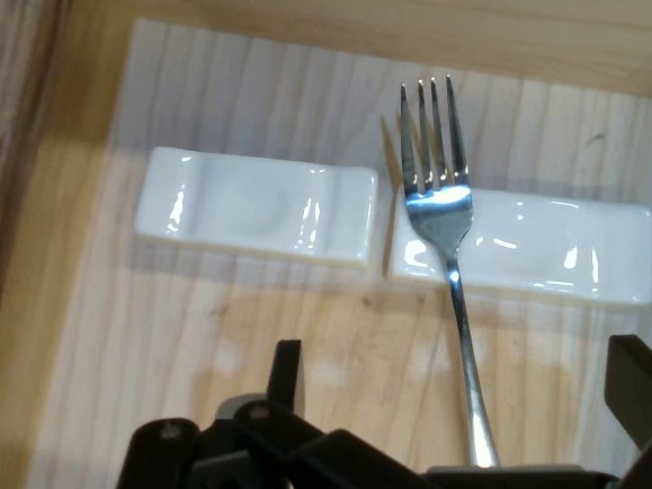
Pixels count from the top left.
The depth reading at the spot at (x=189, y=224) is 29.7 cm.
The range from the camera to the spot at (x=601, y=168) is 29.9 cm.
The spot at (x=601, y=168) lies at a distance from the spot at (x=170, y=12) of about 20.6 cm.
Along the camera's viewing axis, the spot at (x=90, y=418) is 31.5 cm out.
